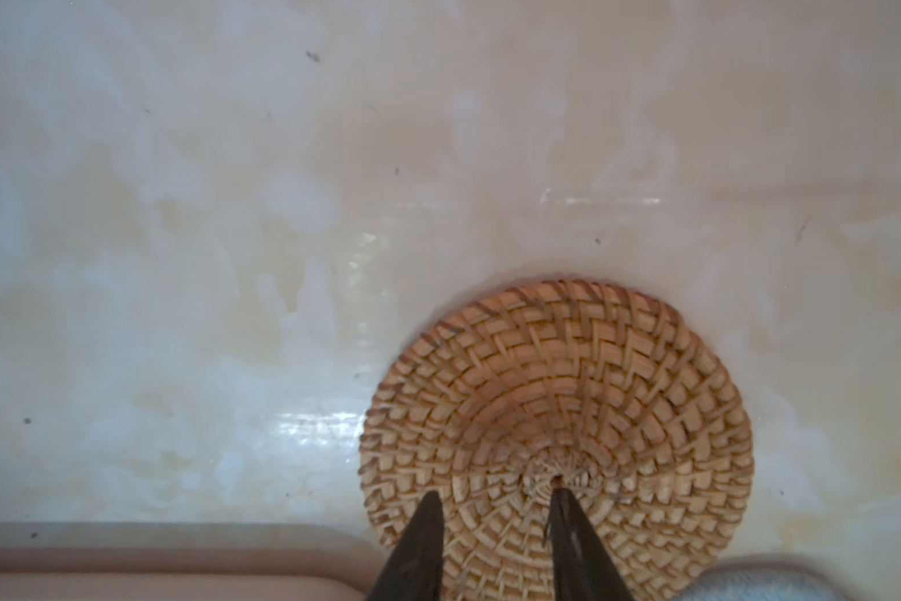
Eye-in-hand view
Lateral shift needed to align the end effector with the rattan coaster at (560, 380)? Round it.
The lateral shift required before the jaws line up with the rattan coaster is 2 centimetres to the right.
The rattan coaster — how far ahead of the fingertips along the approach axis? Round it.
The gripper's remaining advance to be level with the rattan coaster is 2 centimetres.
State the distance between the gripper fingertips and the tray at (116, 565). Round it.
The tray sits 13 centimetres from the gripper's fingertips.
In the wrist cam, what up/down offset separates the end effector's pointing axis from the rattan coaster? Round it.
According to the wrist camera, the rattan coaster sits relative to the claw's center line at 2 centimetres up.
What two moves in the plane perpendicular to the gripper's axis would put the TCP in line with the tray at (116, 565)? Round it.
Aligning the claw with the tray at (116, 565) in gripper coordinates takes 12 centimetres to the left and 4 centimetres down.
